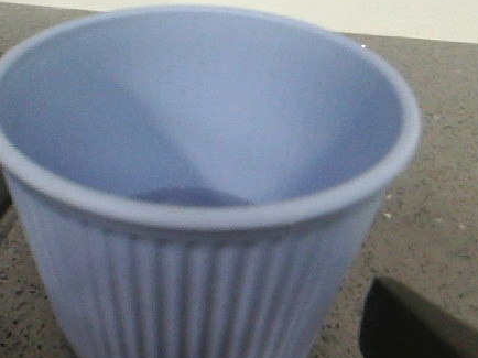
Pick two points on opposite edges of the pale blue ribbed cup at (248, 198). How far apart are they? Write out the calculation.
Actual size ~ 8.1 cm
Edges: (44, 282), (419, 129)
Size in pixels = sqrt((419 - 44)**2 + (282 - 129)**2) = 405 px
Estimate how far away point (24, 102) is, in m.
0.117
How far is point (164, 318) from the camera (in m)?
0.098
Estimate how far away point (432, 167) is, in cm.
28.1
